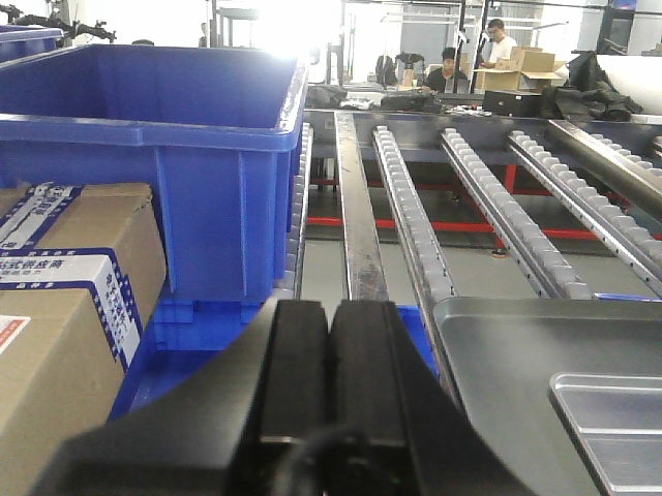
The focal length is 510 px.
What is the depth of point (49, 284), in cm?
30.8
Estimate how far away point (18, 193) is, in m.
0.41
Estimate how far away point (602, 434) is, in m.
0.36
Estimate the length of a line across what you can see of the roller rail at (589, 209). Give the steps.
Real size ≈ 5.6 cm
Edge pixels: (580, 220), (604, 195)
Apparent size = √((604 - 580)² + (220 - 195)²) = 35 px
